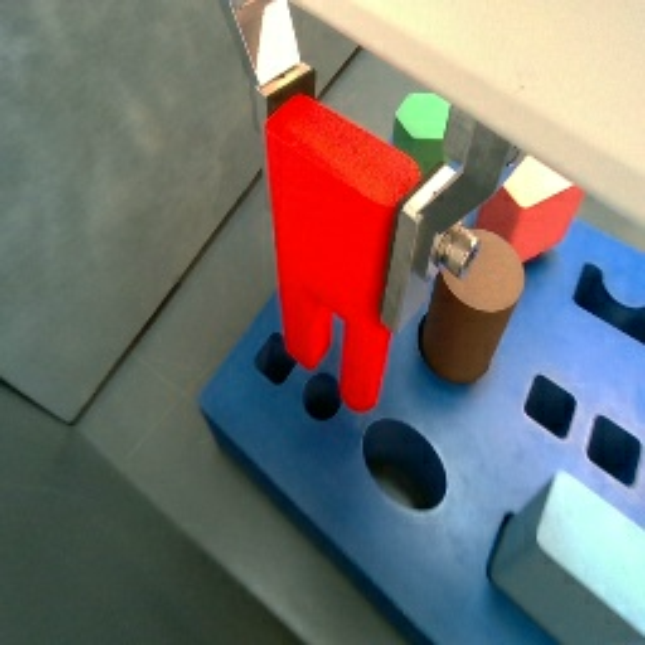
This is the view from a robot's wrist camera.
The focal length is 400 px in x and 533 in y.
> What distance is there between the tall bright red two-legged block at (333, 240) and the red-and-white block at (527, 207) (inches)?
About 5.4 in.
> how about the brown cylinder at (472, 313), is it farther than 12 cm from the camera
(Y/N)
Y.
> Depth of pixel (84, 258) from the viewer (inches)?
About 11.1 in.
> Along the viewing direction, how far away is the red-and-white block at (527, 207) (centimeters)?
About 20.9 cm.
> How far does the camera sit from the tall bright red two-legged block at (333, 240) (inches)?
About 5.1 in.
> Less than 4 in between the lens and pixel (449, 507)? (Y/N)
N.
